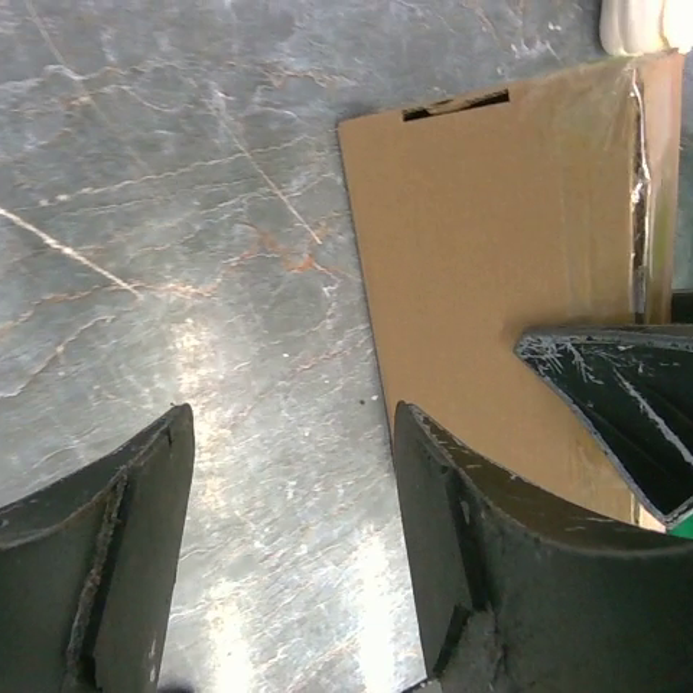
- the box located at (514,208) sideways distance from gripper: Right: 7.9 centimetres.
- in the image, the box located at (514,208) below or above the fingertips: Above.
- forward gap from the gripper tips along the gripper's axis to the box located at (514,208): 8.7 centimetres.
